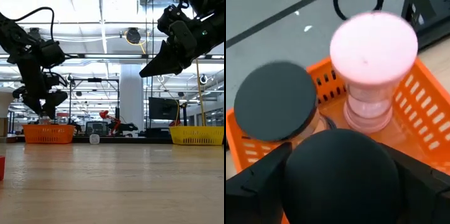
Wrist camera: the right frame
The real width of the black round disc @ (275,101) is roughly 4cm.
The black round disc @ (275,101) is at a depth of 10cm.
